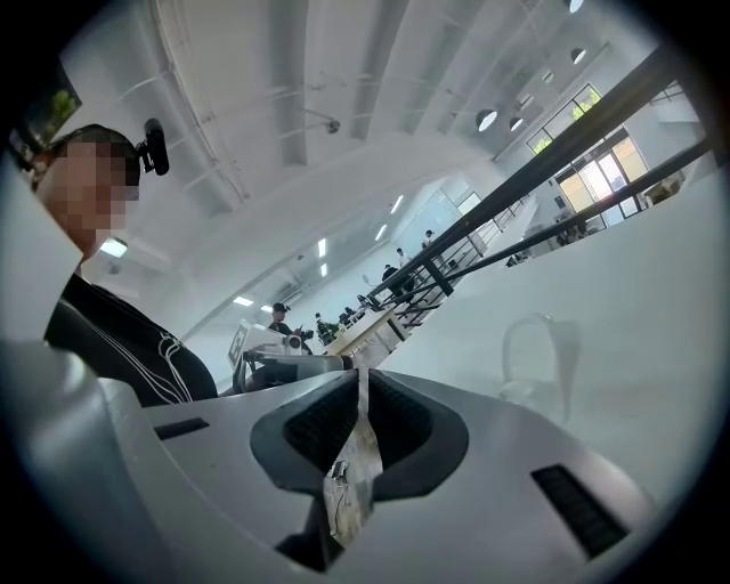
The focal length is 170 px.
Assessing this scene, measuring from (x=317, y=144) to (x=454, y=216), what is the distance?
4228 mm

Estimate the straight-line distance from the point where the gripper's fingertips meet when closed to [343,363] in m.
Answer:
0.067

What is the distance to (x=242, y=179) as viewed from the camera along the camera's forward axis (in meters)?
1.984

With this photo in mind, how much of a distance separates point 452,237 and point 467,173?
491.9cm

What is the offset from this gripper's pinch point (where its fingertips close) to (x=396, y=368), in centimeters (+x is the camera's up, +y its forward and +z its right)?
(-21.4, 44.9, 11.1)

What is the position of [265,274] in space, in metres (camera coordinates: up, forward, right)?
(0.264, 2.530, -1.608)

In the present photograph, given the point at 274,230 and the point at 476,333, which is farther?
the point at 274,230

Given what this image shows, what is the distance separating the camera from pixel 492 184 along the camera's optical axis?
13.529ft

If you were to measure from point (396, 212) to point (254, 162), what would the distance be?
4454mm

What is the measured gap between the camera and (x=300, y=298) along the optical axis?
5.549 m

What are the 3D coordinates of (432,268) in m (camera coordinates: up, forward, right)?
(0.149, 1.110, 0.449)

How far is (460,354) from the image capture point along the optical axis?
0.388 meters

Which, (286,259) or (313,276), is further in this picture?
(313,276)

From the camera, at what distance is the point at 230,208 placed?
2243mm

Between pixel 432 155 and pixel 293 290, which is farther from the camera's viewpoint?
pixel 293 290

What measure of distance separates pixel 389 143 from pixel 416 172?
956 mm

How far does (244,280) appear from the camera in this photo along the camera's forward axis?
2382 millimetres

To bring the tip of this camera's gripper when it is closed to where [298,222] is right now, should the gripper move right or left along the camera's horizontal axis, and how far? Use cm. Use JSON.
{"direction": "left", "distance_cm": 111.0}

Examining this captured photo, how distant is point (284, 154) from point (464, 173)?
4.505 meters

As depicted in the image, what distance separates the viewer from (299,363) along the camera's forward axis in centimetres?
17.6

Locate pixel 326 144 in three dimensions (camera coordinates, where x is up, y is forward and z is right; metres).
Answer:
(2.783, 2.660, -0.740)

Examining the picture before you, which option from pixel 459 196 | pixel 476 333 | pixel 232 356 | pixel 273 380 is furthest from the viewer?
pixel 459 196

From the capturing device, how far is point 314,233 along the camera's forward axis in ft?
8.827

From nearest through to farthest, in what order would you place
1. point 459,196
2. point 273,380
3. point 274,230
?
point 273,380 < point 274,230 < point 459,196

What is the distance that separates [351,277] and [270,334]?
5.529 meters

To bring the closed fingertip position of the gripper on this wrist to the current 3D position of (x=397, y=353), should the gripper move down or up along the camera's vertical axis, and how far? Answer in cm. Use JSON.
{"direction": "down", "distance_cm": 20.0}

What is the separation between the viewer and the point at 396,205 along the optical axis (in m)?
5.365
